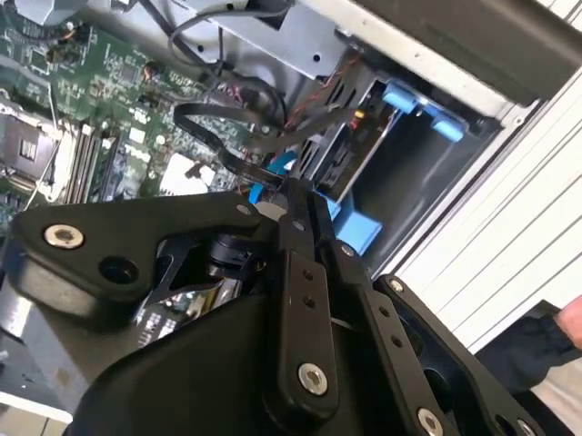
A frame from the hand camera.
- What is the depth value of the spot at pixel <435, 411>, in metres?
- 0.069 metres.
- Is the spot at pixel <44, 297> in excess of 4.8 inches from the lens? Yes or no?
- No.
